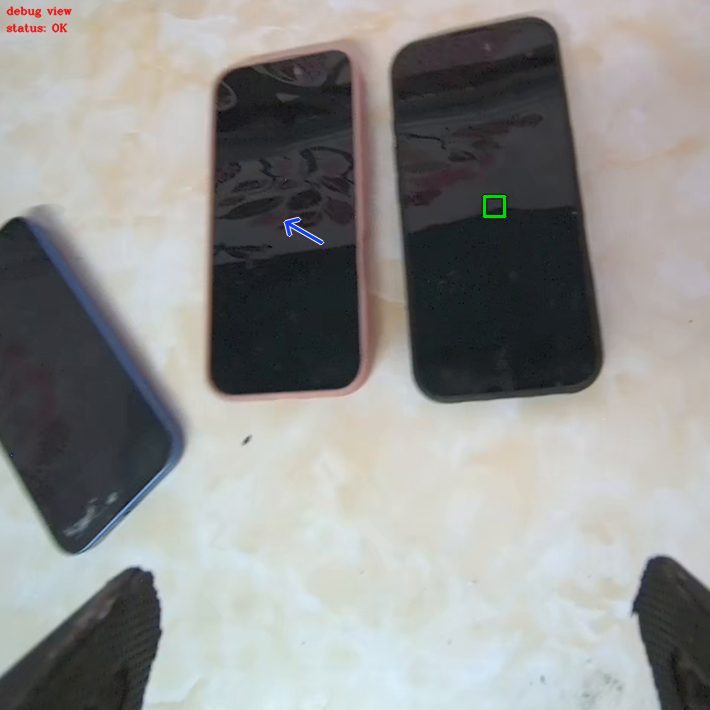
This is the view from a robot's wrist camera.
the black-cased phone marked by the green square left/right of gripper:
Right
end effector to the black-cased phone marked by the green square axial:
13.7 cm
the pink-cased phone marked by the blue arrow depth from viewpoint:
22.0 cm
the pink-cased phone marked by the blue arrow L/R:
Left
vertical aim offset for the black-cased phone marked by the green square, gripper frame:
Up 3.0 cm
